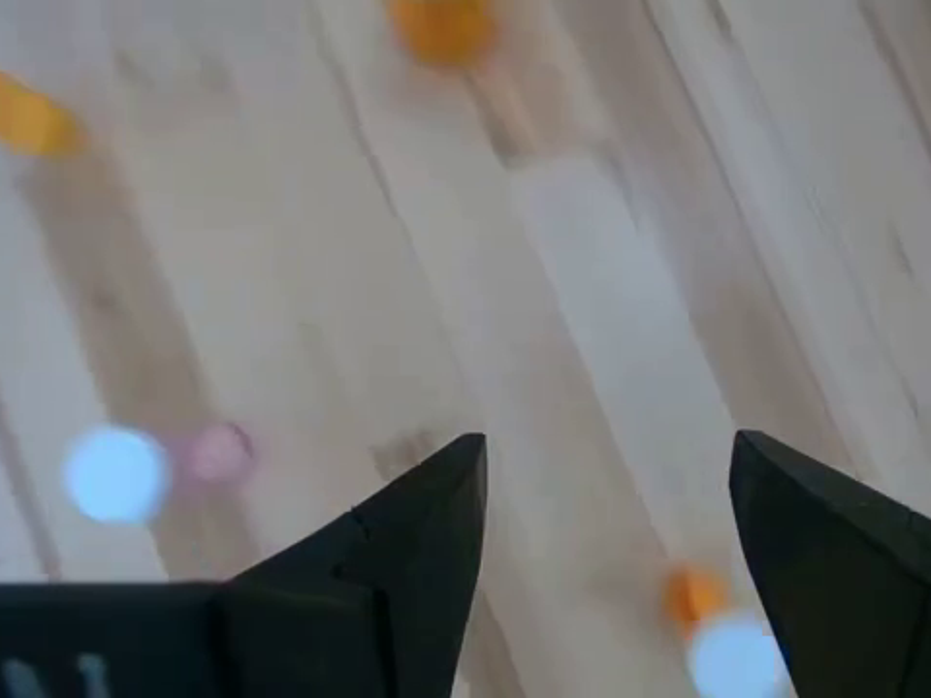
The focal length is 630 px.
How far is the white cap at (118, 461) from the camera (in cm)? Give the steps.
Physical span ≈ 2.7 cm
Edges: (118, 427), (118, 522)
Span in the image = 522 - 427 = 95 px
Depth = focal length * physical span / span in the image = 630 * 2.7 / 95 = 17.9 cm
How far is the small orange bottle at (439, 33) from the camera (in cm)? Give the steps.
Physical span ≈ 3.6 cm
Edges: (398, 33), (493, 33)
Span in the image = 493 - 398 = 95 px
Depth = focal length * physical span / span in the image = 630 * 3.6 / 95 = 23.9 cm
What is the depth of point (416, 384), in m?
0.240
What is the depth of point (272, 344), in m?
0.242
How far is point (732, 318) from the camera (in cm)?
24.0
